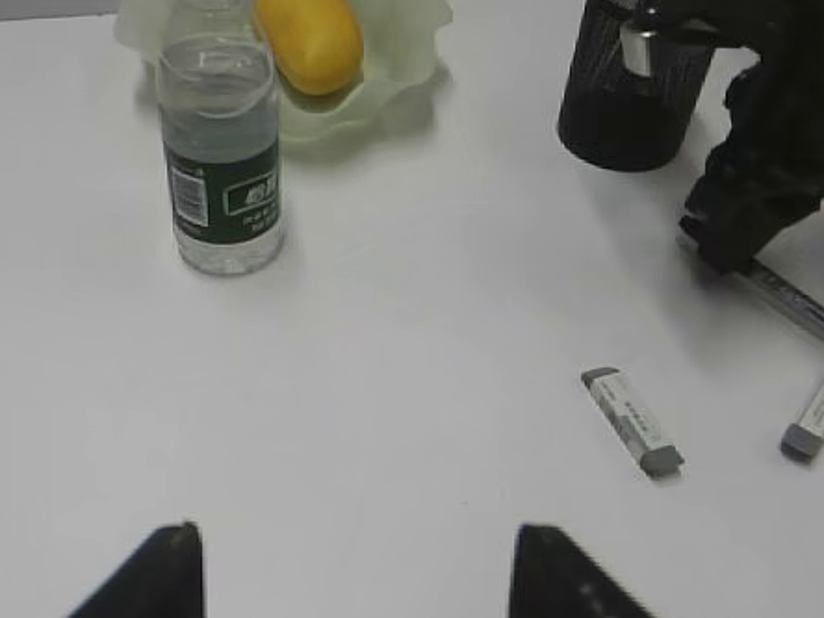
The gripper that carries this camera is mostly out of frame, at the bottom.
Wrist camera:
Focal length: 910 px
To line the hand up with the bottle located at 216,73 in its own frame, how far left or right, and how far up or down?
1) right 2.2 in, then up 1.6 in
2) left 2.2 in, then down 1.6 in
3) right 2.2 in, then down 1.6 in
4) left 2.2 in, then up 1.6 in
4) left 2.2 in, then up 1.6 in
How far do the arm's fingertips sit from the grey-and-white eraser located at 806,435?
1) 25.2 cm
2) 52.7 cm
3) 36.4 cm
3) 36.4 cm
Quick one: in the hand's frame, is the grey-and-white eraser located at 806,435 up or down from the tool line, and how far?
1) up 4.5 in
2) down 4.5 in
2) down 4.5 in
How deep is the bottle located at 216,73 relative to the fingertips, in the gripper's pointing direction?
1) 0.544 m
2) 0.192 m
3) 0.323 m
3) 0.323 m
